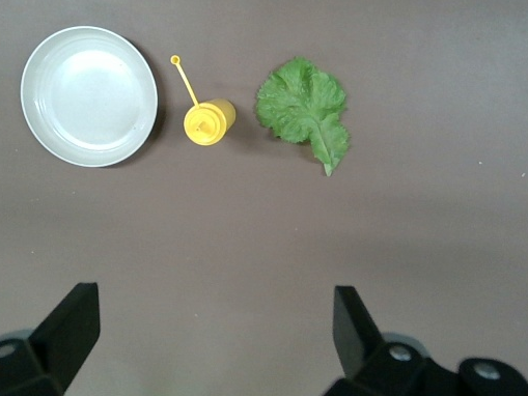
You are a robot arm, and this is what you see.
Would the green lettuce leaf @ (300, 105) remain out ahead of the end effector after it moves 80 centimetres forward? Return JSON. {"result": false}
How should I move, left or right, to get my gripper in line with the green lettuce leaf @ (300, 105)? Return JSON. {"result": "right"}
